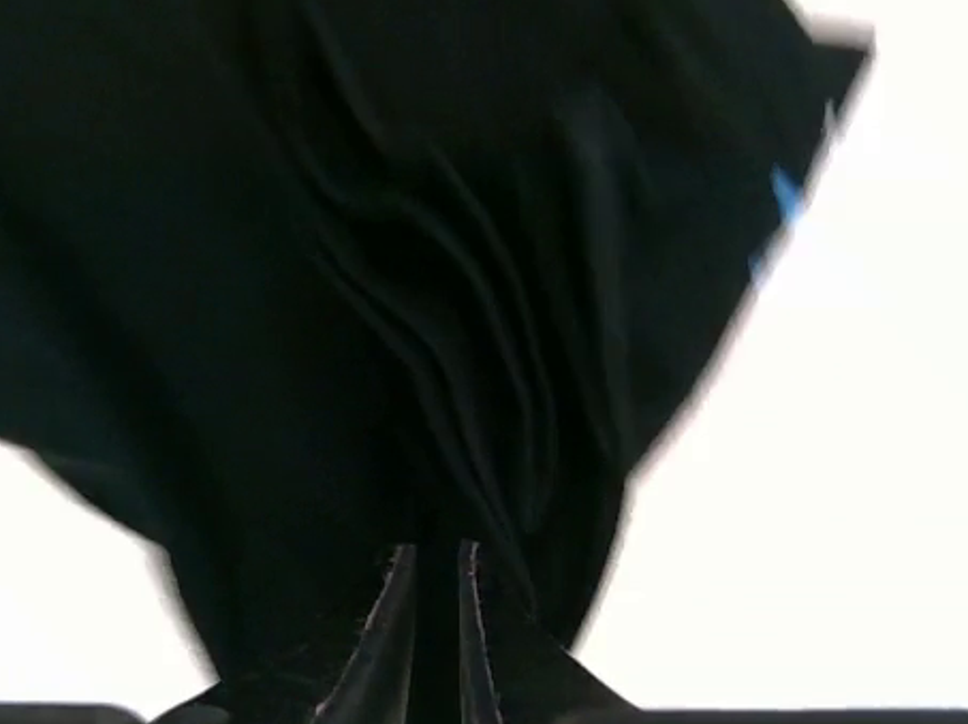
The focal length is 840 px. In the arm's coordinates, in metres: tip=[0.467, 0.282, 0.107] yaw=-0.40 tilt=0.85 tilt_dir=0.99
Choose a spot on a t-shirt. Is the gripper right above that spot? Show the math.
T-shirt: pixel (323, 227)
Where the gripper would land: (396, 526)
Gap right in the picture ≈ -0.019 m
Gap up in the picture ≈ 0.072 m
Picture right, in the arm's axes = (cos(yaw), sin(yaw)) = (cos(-0.40), sin(-0.40)) = (0.921, -0.389)
Picture up, in the arm's axes = (-sin(yaw), cos(yaw)) = (0.389, 0.921)
Move = gap right × picture right + gap up × picture up = -0.019 × (0.921, -0.389) + 0.072 × (0.389, 0.921) = (0.011, 0.074) m
Target = tip + move = (0.467, 0.282) + (0.011, 0.074) = (0.478, 0.356) m
Distance to move = √(0.011² + 0.074²) = 0.075 m
Lined up (within 0.02 m)? 0.075 ≥ 0.02, so no
